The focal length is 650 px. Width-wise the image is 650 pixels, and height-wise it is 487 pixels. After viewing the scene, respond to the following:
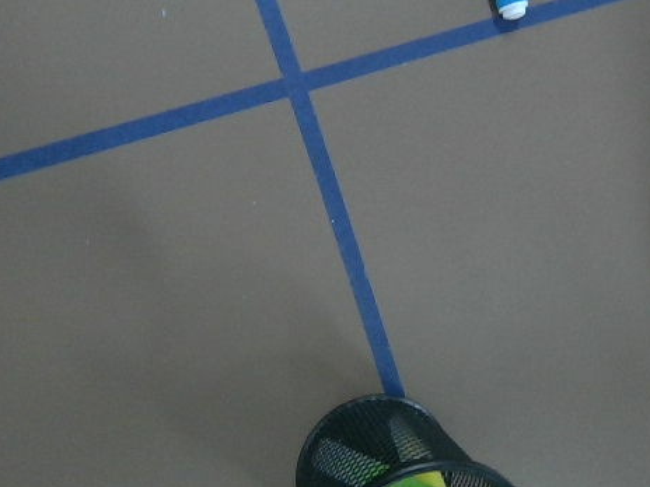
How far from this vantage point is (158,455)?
0.322 m

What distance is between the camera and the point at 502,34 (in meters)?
0.335

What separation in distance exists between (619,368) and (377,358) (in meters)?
0.140

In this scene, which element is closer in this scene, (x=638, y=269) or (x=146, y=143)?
(x=146, y=143)

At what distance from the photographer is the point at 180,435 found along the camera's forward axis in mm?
323

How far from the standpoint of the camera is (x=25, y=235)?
12.04 inches

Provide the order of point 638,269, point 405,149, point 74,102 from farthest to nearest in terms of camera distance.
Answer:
point 638,269 → point 405,149 → point 74,102

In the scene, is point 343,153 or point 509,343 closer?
point 343,153

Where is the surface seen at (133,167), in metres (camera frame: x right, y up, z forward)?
(-0.091, 0.036, 0.311)

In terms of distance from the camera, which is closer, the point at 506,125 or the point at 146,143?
the point at 146,143

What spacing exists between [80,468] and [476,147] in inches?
9.94

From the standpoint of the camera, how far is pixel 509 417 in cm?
35.0

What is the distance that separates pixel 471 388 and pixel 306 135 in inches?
6.30

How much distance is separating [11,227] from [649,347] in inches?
13.35

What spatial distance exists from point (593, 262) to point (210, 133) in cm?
21.6

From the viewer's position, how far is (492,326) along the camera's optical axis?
0.344 meters

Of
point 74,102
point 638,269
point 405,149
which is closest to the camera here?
point 74,102

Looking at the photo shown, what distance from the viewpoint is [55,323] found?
31.1 centimetres

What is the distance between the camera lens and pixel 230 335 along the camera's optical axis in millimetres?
323

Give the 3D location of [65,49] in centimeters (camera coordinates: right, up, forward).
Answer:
(-12.0, 9.0, 30.3)

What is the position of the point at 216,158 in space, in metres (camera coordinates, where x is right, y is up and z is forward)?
(-0.053, 0.041, 0.316)

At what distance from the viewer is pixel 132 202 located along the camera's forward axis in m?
0.312

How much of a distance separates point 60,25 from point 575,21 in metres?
0.261
